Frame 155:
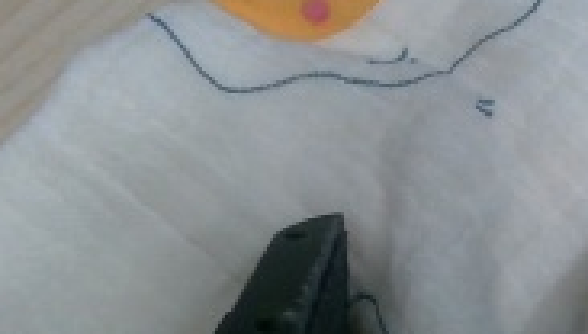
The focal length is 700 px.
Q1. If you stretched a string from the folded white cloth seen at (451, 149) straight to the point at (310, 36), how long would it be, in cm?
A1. As the crow flies, the folded white cloth seen at (451, 149) to the point at (310, 36) is 3.3 centimeters.

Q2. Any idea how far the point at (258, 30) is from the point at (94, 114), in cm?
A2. The 3D distance between the point at (258, 30) and the point at (94, 114) comes to 2.9 centimeters.

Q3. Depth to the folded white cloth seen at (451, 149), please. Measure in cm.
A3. Seen from the camera, the folded white cloth seen at (451, 149) lies at a depth of 10.4 centimeters.

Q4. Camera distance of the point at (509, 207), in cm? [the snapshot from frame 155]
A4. Measured from the camera, the point at (509, 207) is 10.0 centimeters away.

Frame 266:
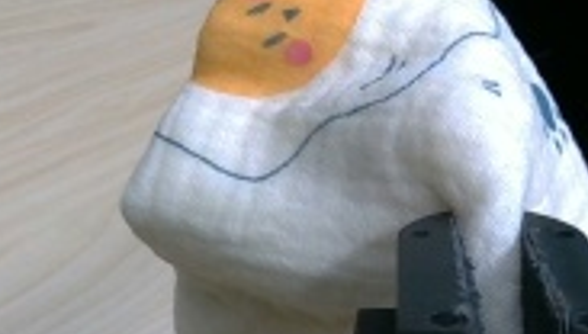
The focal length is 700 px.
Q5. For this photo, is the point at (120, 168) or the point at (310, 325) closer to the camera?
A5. In the depth comparison of the point at (120, 168) and the point at (310, 325), the closer one is the point at (310, 325).

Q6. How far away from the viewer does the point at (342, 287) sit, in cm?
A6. The estimated depth of the point at (342, 287) from the camera is 11.8 centimeters.

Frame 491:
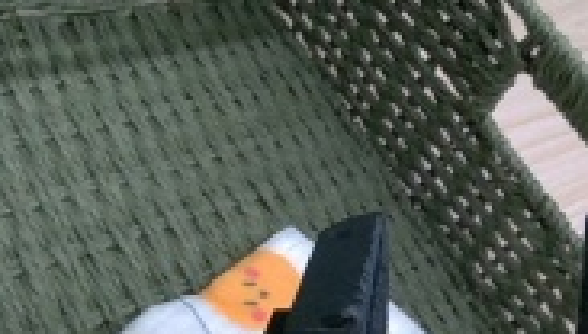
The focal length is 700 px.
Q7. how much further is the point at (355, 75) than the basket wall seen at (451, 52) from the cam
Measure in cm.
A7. The point at (355, 75) is farther from the camera than the basket wall seen at (451, 52) by 6.1 centimeters.

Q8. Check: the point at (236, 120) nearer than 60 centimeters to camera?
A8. yep

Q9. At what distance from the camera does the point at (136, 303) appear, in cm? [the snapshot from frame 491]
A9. From where the picture was taken, the point at (136, 303) is about 25.5 centimeters away.

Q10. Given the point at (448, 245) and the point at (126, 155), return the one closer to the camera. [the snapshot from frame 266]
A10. Of the point at (448, 245) and the point at (126, 155), the shallower in depth is the point at (448, 245).

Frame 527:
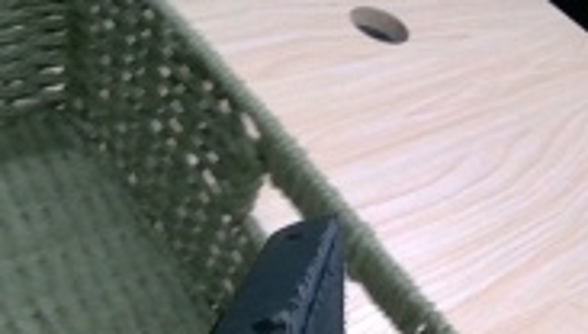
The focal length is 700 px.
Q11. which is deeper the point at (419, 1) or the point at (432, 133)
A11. Between the point at (419, 1) and the point at (432, 133), the one lying at greater depth is the point at (419, 1).

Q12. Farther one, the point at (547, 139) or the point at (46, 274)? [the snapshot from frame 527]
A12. Between the point at (46, 274) and the point at (547, 139), the one that lies farther from the camera is the point at (547, 139).

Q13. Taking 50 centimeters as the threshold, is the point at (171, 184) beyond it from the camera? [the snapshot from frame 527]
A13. nope

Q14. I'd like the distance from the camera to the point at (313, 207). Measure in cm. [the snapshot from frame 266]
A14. The point at (313, 207) sits 11.9 centimeters from the camera.

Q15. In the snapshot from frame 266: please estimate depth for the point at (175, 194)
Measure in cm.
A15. Measured from the camera, the point at (175, 194) is 12.9 centimeters away.

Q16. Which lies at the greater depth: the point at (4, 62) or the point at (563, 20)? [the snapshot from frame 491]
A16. Comparing the point at (4, 62) with the point at (563, 20), the object at greater depth is the point at (563, 20).

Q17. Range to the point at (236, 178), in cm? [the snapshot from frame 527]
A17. The scene depth at the point at (236, 178) is 26.5 centimeters.

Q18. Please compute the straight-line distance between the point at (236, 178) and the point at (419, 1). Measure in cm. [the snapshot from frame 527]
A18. The point at (236, 178) and the point at (419, 1) are 40.4 centimeters apart.

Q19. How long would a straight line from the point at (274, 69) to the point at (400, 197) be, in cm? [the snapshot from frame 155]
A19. The 3D distance between the point at (274, 69) and the point at (400, 197) comes to 3.1 centimeters.

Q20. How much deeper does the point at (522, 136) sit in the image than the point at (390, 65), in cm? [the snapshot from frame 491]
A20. Seen from the camera, the point at (522, 136) lies further off than the point at (390, 65) by about 7.2 centimeters.

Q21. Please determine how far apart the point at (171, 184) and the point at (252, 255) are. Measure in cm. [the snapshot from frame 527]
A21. The real-world distance between the point at (171, 184) and the point at (252, 255) is approximately 6.0 centimeters.

